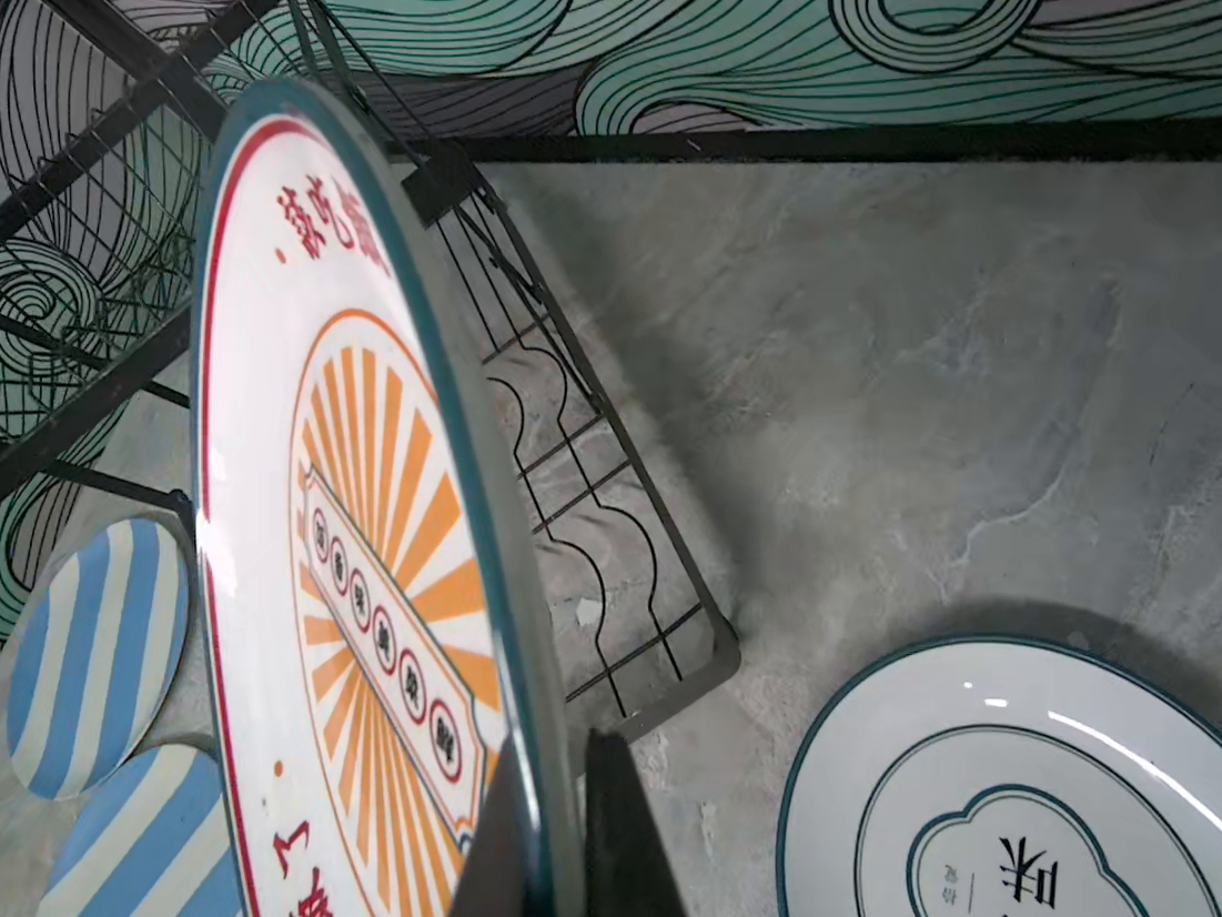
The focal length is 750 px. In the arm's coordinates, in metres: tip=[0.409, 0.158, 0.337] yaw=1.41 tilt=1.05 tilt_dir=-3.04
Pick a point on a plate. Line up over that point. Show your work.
Plate: at (1037, 857)
Going straight down, the gripper lands at: (844, 814)
Error right in the image ≈ 0.077 m
Error up in the image ≈ -0.016 m
Image right, in the arm's axes = (cos(yaw), sin(yaw)) = (cos(1.41), sin(1.41)) = (0.160, 0.987)
Image up, in the arm's axes = (-sin(yaw), cos(yaw)) = (-0.987, 0.160)
Move = error right · image right + error up · image up = 0.077 · (0.160, 0.987) + (-0.016) · (-0.987, 0.160) = (0.028, 0.073) m
New position = tip + move = (0.409, 0.158) + (0.028, 0.073) = (0.437, 0.231) m
Distance to move = √(0.028² + 0.073²) = 0.078 m
Lined up before the move (within 0.02 m)? 0.078 ≥ 0.02, so no
